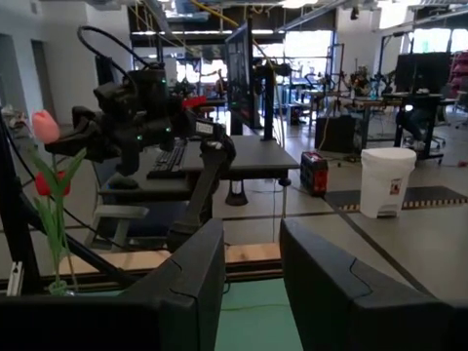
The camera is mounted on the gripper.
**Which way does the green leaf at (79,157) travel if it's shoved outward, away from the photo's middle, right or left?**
Left.

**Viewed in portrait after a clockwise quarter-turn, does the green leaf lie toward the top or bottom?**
Top.

